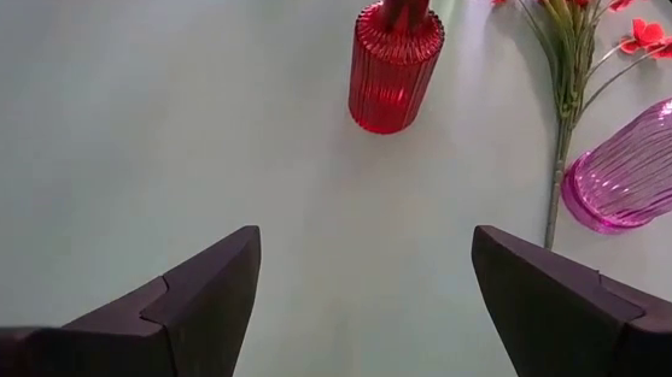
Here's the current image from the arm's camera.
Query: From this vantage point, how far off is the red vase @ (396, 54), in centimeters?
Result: Approximately 24.4 centimeters.
